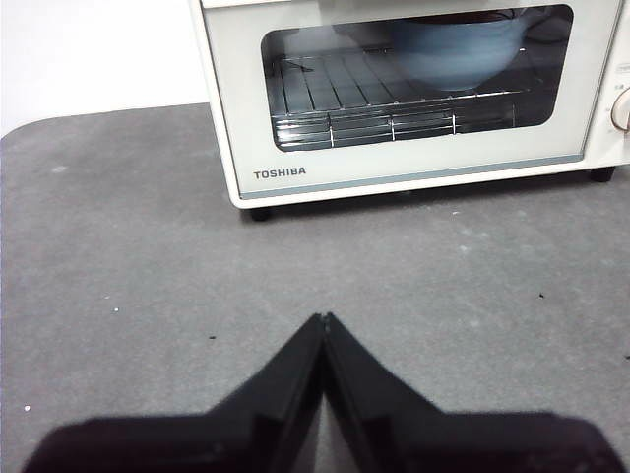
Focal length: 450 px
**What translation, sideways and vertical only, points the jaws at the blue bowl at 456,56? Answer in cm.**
right 9.5 centimeters, up 8.0 centimeters

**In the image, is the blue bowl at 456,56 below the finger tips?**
no

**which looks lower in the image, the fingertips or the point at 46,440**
the point at 46,440

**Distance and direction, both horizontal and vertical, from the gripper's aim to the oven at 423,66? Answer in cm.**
right 7.2 centimeters, up 7.3 centimeters

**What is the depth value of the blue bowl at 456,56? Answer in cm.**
32.2 centimeters

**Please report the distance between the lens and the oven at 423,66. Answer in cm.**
32.3 centimeters

